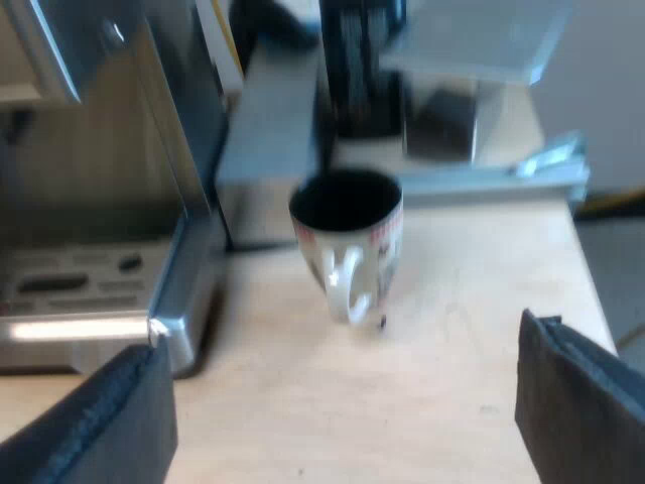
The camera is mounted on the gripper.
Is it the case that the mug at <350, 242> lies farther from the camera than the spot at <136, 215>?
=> Nope.
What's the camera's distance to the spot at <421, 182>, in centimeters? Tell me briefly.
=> The distance between the lens and the spot at <421, 182> is 57 cm.
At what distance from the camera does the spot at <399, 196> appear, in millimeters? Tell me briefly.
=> The distance from the camera to the spot at <399, 196> is 443 mm.
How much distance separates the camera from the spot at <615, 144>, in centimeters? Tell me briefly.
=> The spot at <615, 144> lies at roughly 157 cm from the camera.
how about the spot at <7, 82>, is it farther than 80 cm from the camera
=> Nope.
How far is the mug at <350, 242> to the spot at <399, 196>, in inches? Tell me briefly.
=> The distance separating the mug at <350, 242> and the spot at <399, 196> is roughly 2 in.
